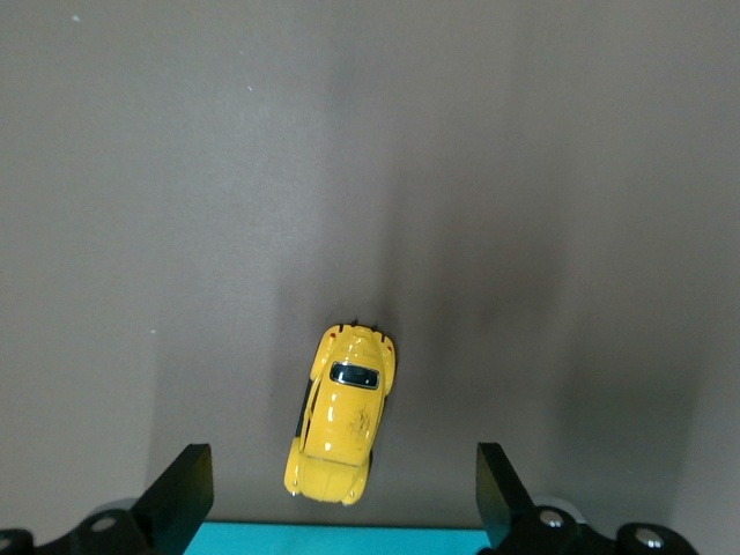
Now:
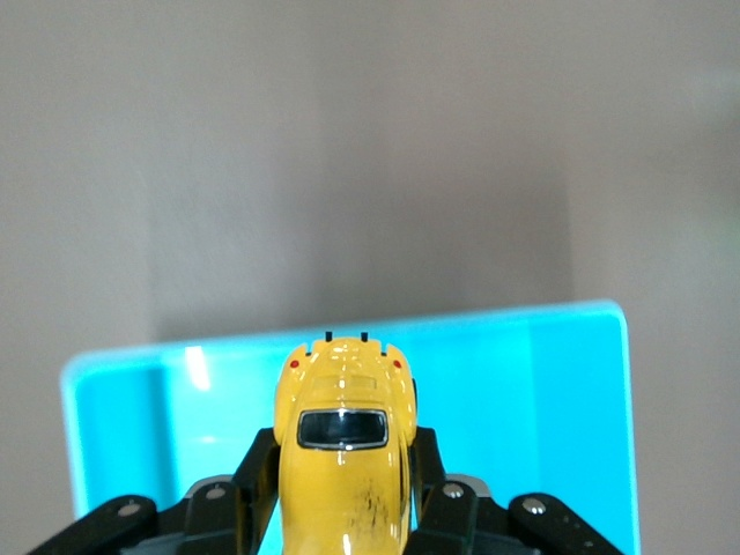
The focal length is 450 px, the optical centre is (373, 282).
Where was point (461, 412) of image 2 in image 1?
out of view
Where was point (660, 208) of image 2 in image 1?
out of view
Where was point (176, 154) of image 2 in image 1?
[194, 311]
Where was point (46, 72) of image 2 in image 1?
[50, 198]
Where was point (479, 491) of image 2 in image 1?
on the gripper
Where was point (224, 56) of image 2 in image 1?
[269, 190]
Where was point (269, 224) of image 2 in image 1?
[298, 407]
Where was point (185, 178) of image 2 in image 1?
[202, 342]
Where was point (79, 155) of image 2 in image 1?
[79, 302]
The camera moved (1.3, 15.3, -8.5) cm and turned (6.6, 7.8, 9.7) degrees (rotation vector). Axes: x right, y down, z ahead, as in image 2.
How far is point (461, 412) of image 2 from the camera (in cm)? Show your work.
Same point in image 1: out of view, so can't triangulate
Depth by eye ~ 35.8 cm
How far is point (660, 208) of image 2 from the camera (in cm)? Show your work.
Same point in image 1: out of view, so can't triangulate
Depth by eye ~ 39.8 cm
